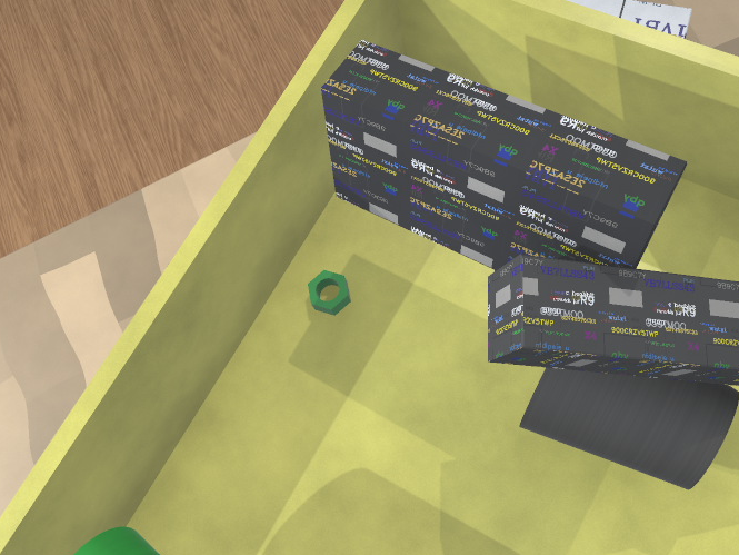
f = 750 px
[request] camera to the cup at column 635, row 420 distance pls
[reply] Looks like 15.4 inches.
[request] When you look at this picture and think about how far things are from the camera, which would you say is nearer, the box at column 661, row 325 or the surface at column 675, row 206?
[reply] The box at column 661, row 325 is closer.
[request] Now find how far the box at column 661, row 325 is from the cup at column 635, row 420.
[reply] Straight line: 2.6 inches.
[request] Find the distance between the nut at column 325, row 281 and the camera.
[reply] About 20.3 inches.
